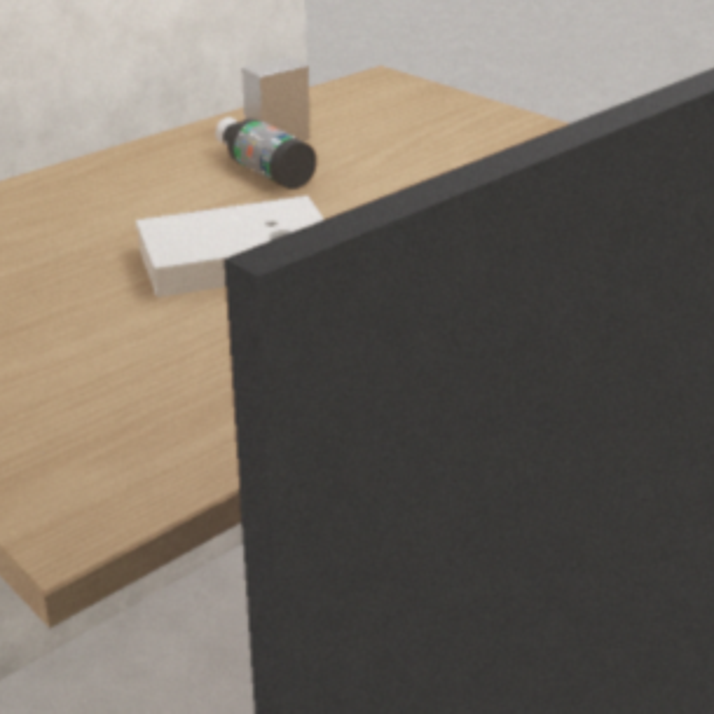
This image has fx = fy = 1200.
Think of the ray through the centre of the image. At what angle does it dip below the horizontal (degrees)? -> approximately 31 deg
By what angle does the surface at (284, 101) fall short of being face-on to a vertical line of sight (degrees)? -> approximately 90 deg
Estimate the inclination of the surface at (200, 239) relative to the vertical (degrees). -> approximately 90 deg
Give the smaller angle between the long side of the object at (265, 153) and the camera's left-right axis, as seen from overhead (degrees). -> approximately 52 deg
